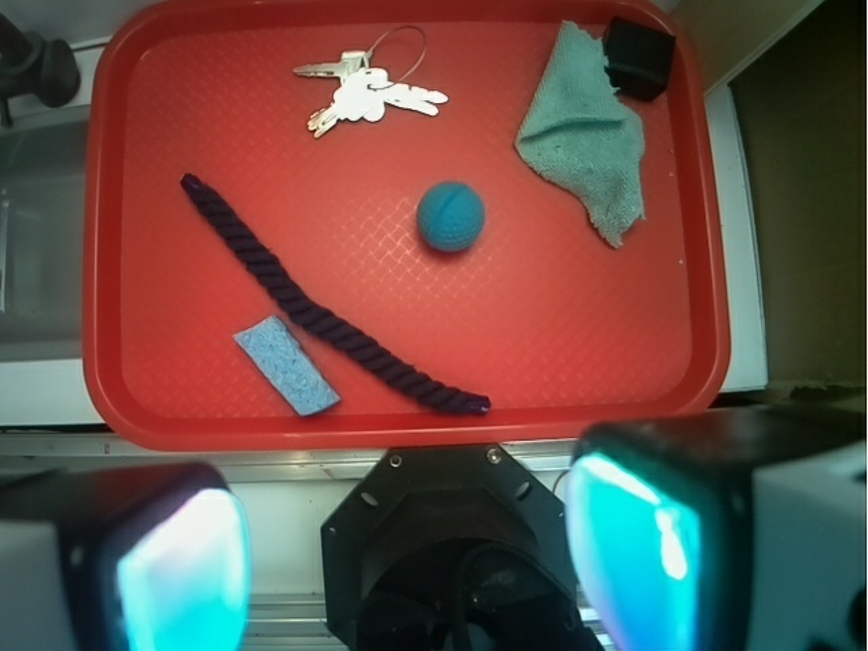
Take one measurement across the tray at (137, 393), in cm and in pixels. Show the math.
Real size ~ 40.3 cm
Edge pixels: (87, 225), (718, 225)
Size in the image = 718 - 87 = 631 px
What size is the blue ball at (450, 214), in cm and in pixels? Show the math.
Real size ~ 4.0 cm
Edge pixels: (450, 182), (450, 252)
Size in the image = 252 - 182 = 70 px
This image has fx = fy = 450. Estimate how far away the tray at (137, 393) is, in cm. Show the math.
Depth = focal length * real size / size in the image = 450 * 40.3 / 631 = 28.7 cm
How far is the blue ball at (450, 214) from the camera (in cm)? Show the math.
Depth = focal length * real size / size in the image = 450 * 4.0 / 70 = 25.7 cm
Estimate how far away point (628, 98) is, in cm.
29.4
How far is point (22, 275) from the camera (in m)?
0.287
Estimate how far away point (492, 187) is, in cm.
29.0
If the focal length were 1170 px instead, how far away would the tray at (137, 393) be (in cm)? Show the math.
Depth = focal length * real size / size in the image = 1170 * 40.3 / 631 = 74.7 cm
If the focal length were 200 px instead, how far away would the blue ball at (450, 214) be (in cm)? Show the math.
Depth = focal length * real size / size in the image = 200 * 4.0 / 70 = 11.4 cm
